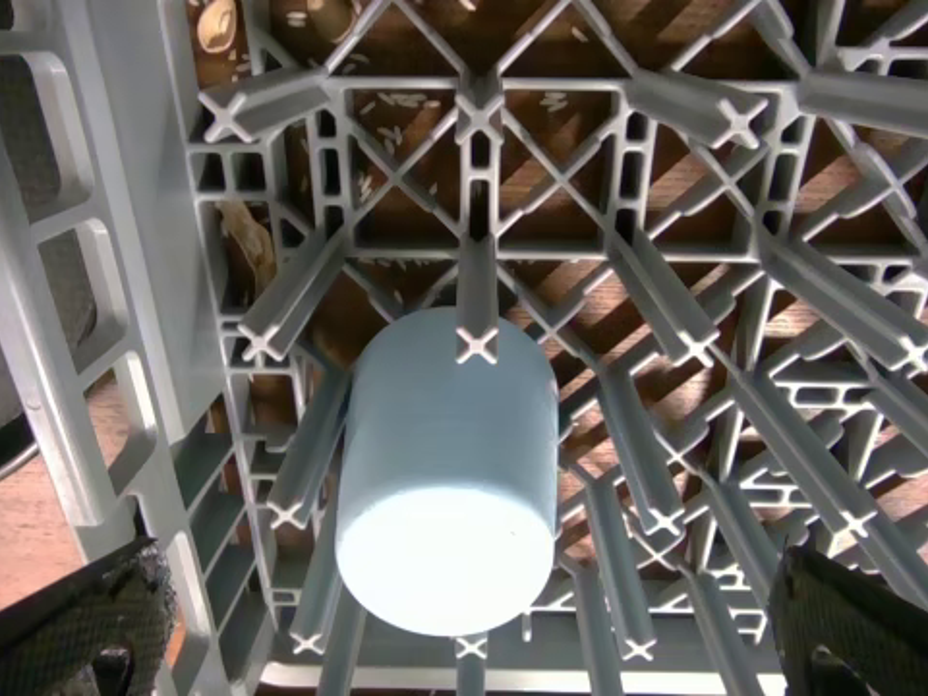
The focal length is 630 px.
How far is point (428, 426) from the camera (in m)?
0.168
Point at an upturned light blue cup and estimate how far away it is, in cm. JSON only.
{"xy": [445, 464], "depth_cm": 16.0}
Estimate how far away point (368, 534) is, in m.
0.161
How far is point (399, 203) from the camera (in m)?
0.219
